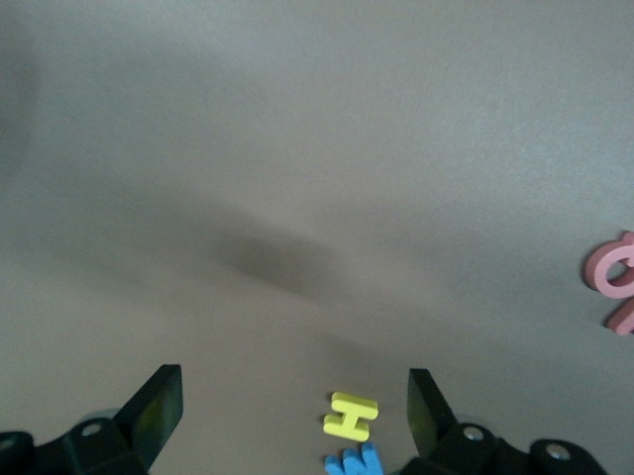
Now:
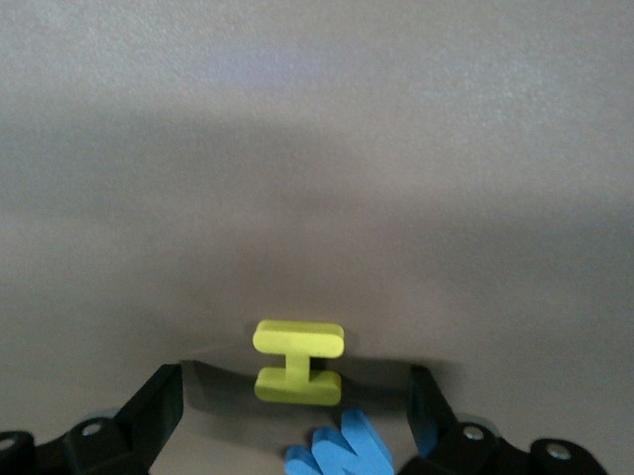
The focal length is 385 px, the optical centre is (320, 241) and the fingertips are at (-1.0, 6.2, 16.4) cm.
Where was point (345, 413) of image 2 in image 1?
[365, 443]
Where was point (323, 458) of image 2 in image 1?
[347, 466]
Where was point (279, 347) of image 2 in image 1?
[344, 409]
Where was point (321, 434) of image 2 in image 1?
[348, 453]
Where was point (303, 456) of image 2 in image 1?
[336, 463]
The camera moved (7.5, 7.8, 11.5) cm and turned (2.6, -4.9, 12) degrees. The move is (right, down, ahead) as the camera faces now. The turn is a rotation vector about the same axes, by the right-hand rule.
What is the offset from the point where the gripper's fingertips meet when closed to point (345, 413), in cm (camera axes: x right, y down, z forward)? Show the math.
Match in image 1: (365, 443)
Lens distortion: small
Corrected for the turn = (365, 443) rotated by (-2.6, 4.9, -12) degrees = (445, 452)
Shift in x = 445 − 345 = 100 px
Pixels from centre = 445 − 320 = 125 px
Depth = (focal length × move right − pixels from centre × move ahead) / shift = (385 × 7.5 − 125 × 11.5) / 100 = (2887.5 − 1437.5) / 100 = 1450 / 100 = 14.5 cm
Right of the camera = (x − centre x) × depth / focal length = (345 − 320) × 14.5 / 385 = 0.9 cm
Down from the camera = (y − centre y) × depth / focal length = (413 − 241) × 14.5 / 385 = 6.5 cm
Offset = (right, down, depth) − fingertips = (0.9, 6.5, 14.5) − (-1.0, 6.2, 16.4) = (1.9, 0.3, -1.9) cm
Would closing now pinch that exact spot? yes
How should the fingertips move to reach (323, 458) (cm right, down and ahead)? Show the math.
Match in image 1: (347, 466)
Lens distortion: small
Corrected for the turn = (347, 466) rotated by (-2.6, 4.9, -12) degrees = (432, 479)
Shift in x = 432 − 323 = 109 px
Pixels from centre = 432 − 320 = 112 px
Depth = (focal length × move right − pixels from centre × move ahead) / shift = (385 × 7.5 − 112 × 11.5) / 109 = (2887.5 − 1288) / 109 = 1599.5 / 109 = 14.7 cm
Right of the camera = (x − centre x) × depth / focal length = (323 − 320) × 14.7 / 385 = 0.1 cm
Down from the camera = (y − centre y) × depth / focal length = (458 − 241) × 14.7 / 385 = 8.3 cm
Offset = (right, down, depth) − fingertips = (0.1, 8.3, 14.7) − (-1.0, 6.2, 16.4) = (1.1, 2.1, -1.7) cm
Would closing now pinch that exact spot? no
